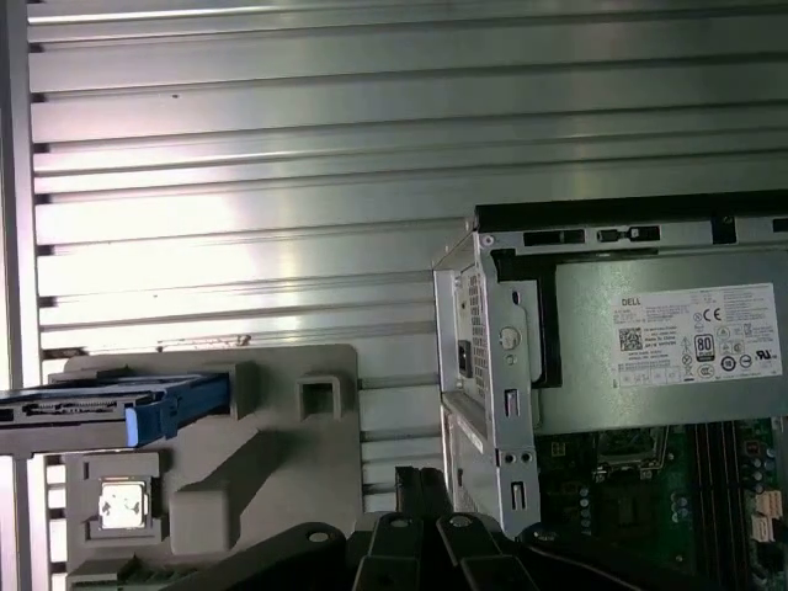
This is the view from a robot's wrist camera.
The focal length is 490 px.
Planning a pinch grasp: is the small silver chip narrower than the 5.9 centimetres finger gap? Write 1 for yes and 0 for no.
1
